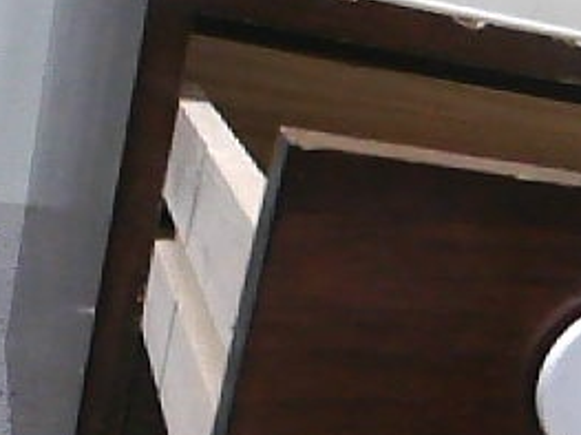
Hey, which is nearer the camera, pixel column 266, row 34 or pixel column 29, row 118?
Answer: pixel column 266, row 34
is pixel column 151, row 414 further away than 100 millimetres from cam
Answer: yes
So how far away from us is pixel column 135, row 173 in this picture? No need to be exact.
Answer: approx. 276 millimetres
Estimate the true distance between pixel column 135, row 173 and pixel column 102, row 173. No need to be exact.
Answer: approx. 28 millimetres
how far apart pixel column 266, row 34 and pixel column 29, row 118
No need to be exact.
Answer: approx. 535 millimetres
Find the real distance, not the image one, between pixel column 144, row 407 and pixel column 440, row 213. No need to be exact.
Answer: approx. 139 millimetres
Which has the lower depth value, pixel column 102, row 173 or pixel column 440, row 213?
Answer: pixel column 440, row 213
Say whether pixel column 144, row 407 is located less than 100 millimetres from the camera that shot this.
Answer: no
